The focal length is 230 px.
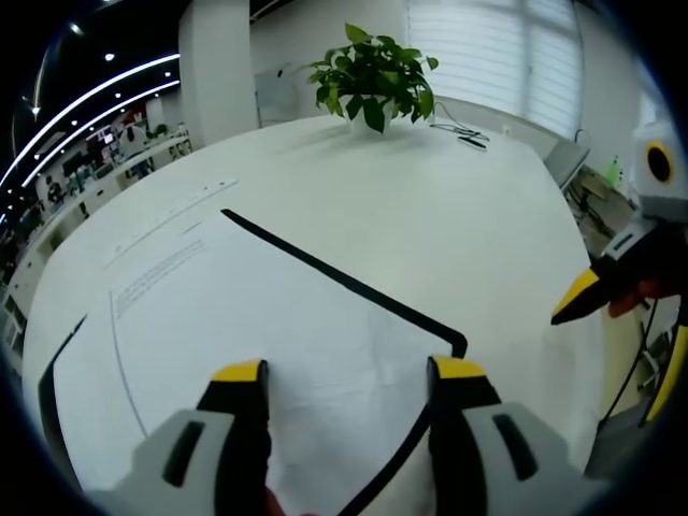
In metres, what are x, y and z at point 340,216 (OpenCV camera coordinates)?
(-0.008, -0.047, 0.254)

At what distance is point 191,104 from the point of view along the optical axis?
5.456 feet

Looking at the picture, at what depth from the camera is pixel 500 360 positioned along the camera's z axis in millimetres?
119

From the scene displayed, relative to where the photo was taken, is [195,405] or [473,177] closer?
[195,405]

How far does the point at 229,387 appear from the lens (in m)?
0.072

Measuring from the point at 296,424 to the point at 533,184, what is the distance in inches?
24.53

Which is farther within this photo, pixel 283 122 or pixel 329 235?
pixel 283 122

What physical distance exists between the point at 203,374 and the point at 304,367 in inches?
2.64

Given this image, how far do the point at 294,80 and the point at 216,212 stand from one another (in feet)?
9.788

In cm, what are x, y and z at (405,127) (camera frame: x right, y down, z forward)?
(23.5, -52.1, 77.5)

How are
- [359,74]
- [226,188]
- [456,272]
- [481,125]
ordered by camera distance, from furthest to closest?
1. [481,125]
2. [359,74]
3. [226,188]
4. [456,272]

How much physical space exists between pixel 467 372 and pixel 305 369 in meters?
0.084

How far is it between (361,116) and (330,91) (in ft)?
0.370

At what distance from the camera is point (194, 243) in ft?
0.686

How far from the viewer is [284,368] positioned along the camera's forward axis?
0.114 m

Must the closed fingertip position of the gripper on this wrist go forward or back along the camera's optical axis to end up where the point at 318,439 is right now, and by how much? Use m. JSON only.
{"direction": "back", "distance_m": 0.031}

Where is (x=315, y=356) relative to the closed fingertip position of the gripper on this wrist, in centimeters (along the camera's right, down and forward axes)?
(-2.1, -0.2, 0.5)

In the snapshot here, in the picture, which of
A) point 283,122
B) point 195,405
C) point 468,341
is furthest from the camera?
point 283,122

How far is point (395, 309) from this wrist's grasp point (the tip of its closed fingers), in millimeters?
56

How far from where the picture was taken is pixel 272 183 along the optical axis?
33.8cm

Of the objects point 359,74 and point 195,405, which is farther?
point 359,74

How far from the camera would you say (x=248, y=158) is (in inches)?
18.77

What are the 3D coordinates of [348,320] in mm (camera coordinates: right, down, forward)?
(1, 39, 139)

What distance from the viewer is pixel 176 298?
0.495 ft

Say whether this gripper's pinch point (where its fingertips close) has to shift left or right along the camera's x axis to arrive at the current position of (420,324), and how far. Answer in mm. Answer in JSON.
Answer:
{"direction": "right", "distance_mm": 47}

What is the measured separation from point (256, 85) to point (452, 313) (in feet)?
12.380

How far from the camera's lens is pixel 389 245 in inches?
8.42
